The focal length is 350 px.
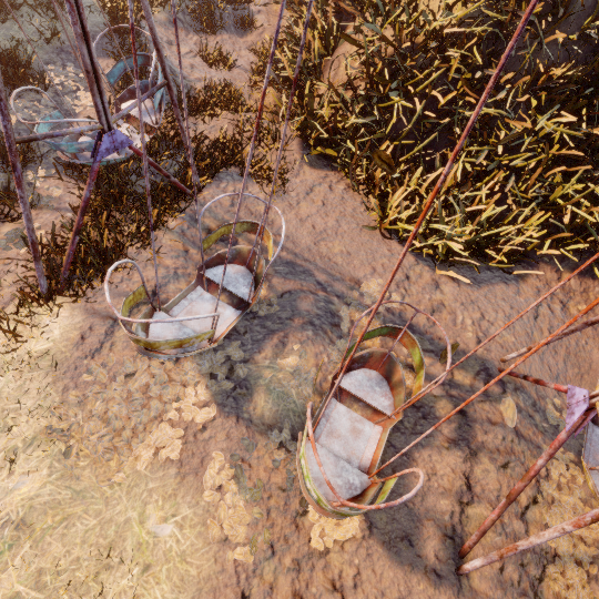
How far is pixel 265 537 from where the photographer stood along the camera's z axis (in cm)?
390

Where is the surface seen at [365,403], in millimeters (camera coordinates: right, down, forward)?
(882, 1369, 4673)

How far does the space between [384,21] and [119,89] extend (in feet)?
19.3

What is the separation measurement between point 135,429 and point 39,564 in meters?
1.36

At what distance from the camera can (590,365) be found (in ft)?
21.3

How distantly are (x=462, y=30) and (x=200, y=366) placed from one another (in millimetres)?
7952

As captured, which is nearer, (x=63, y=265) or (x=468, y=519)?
(x=468, y=519)

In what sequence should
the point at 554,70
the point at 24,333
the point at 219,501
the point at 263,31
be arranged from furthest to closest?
the point at 263,31 → the point at 554,70 → the point at 24,333 → the point at 219,501

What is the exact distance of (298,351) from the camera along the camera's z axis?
5173mm

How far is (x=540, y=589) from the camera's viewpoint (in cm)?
419

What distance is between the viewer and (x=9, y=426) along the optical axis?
4013mm

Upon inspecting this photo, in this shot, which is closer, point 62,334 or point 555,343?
point 62,334

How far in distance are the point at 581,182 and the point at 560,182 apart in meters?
1.11

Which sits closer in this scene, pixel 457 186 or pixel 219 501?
pixel 219 501

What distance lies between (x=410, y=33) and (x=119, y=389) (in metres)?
8.84

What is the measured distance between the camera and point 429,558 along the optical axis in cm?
398

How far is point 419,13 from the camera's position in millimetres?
6778

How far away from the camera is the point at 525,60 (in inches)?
247

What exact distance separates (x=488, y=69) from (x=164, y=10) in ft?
30.8

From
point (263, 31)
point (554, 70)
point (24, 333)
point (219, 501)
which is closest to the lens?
point (219, 501)

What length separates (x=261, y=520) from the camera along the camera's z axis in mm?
3988

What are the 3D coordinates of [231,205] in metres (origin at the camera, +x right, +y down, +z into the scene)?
(-1.26, -1.75, 6.67)

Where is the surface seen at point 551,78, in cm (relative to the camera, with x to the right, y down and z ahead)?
(475, -416, 632)
